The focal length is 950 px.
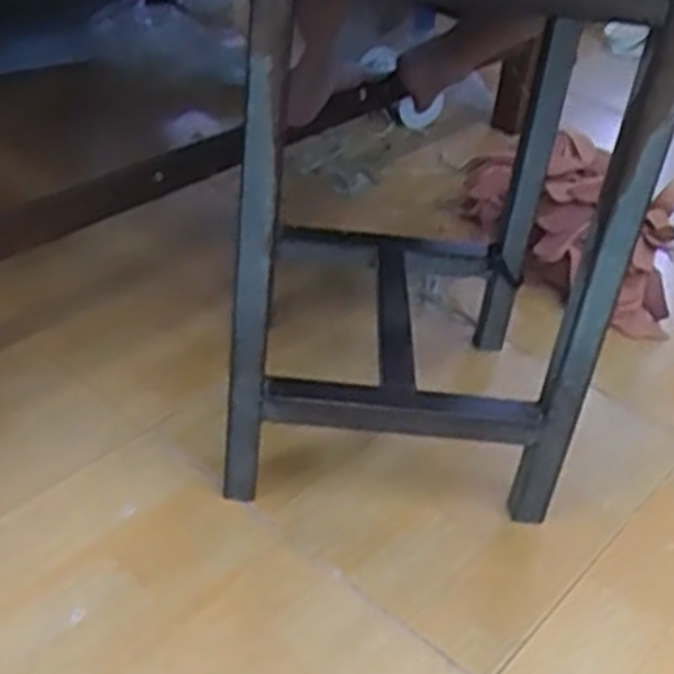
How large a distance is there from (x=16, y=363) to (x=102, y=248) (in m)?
0.18

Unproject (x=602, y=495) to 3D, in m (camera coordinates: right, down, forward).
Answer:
(0.259, 0.155, 0.930)

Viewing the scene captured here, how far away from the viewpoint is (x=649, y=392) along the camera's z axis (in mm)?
1076

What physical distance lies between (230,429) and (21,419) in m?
0.25

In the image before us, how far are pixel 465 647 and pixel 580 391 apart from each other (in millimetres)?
226

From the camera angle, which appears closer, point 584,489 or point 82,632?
point 82,632

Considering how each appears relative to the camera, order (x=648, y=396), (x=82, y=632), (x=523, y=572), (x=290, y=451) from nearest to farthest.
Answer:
(x=82, y=632)
(x=523, y=572)
(x=290, y=451)
(x=648, y=396)

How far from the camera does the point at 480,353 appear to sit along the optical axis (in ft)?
3.60

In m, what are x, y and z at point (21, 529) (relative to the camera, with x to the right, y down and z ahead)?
(-0.269, 0.164, 0.818)

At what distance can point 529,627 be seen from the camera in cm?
79.2

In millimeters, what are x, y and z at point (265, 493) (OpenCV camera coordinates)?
(-65, 143, 879)

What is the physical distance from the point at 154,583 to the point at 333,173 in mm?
810

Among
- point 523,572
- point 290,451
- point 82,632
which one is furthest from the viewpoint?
point 290,451

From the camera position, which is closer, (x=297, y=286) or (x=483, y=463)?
(x=483, y=463)

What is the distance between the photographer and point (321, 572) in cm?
81.0

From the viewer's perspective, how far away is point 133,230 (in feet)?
3.69

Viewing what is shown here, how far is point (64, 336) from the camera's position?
1047 millimetres

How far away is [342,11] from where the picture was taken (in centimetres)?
107.1

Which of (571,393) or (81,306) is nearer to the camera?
(571,393)

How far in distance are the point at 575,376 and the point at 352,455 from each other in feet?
0.82

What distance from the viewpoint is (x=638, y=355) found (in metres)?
1.13

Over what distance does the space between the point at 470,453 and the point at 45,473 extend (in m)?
0.40

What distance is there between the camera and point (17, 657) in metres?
0.72
